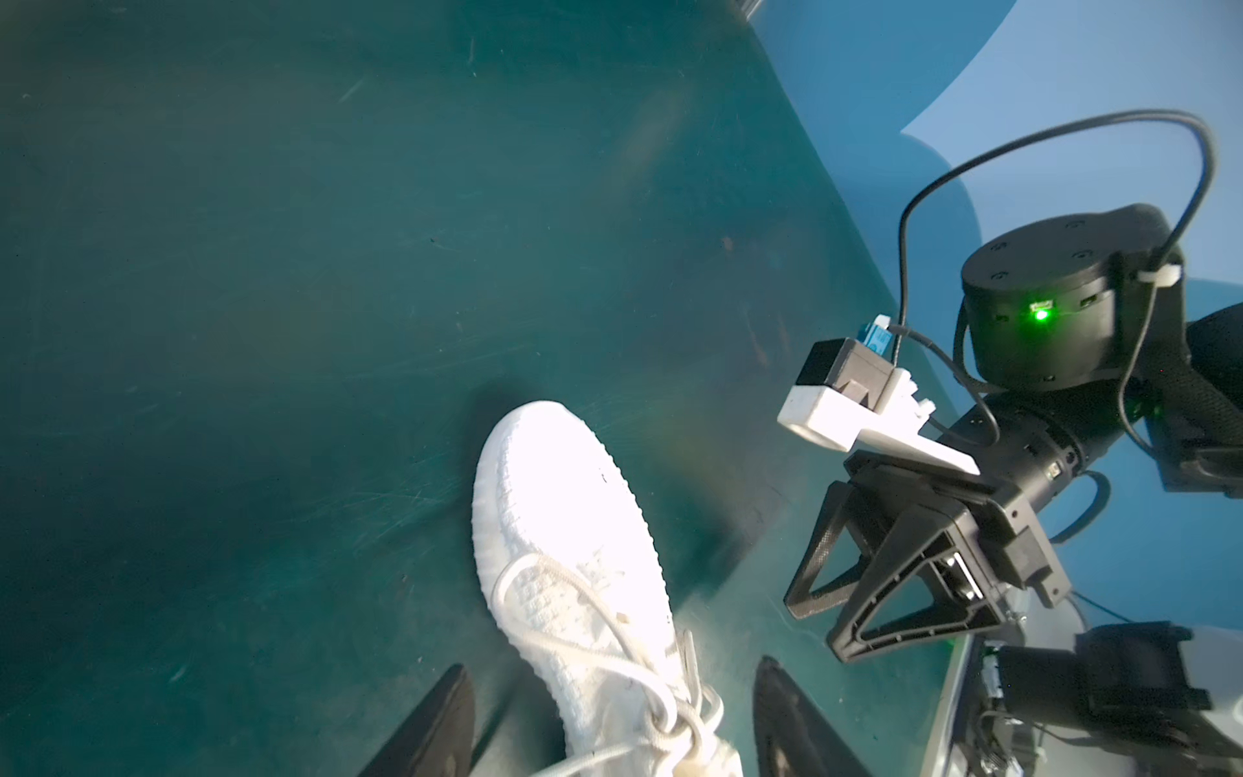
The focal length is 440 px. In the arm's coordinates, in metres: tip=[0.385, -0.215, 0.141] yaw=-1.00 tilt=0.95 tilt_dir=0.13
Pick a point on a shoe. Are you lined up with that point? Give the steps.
Shoe: pixel (571, 581)
Going straight down, the gripper lands at: (459, 631)
Gap right in the picture ≈ 0.037 m
Gap up in the picture ≈ 0.020 m
Picture right, in the arm's axes = (cos(yaw), sin(yaw)) = (cos(-1.00), sin(-1.00)) = (0.540, -0.841)
Picture up, in the arm's axes = (-sin(yaw), cos(yaw)) = (0.841, 0.540)
Move = gap right * picture right + gap up * picture up = 0.037 * (0.540, -0.841) + 0.020 * (0.841, 0.540) = (0.037, -0.020) m
Target = tip + move = (0.385, -0.215) + (0.037, -0.020) = (0.422, -0.235) m
Length of the move = sqrt(0.037^2 + (-0.020)^2) = 0.042 m
Lined up (within 0.02 m)? 0.042 >= 0.02, so no
